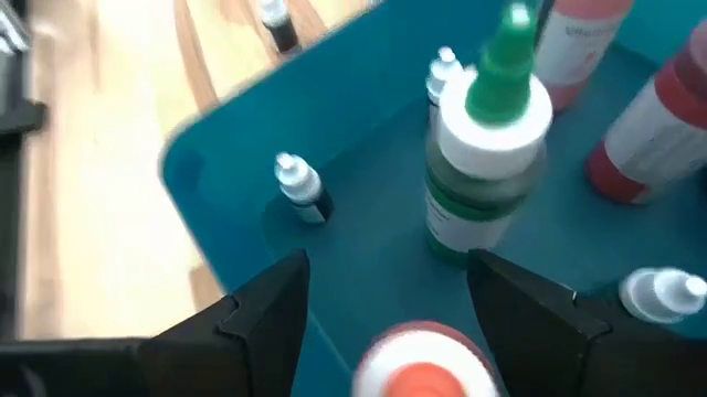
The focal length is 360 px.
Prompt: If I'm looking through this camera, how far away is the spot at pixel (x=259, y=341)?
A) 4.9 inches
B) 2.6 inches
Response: B

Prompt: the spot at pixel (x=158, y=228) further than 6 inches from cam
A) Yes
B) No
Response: A

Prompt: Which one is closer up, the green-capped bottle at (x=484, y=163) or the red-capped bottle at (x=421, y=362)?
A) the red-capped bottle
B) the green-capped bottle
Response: A

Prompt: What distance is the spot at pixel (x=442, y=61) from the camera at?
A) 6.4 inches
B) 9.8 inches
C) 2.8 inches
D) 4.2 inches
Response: A

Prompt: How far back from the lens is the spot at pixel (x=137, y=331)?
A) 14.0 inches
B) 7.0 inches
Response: B

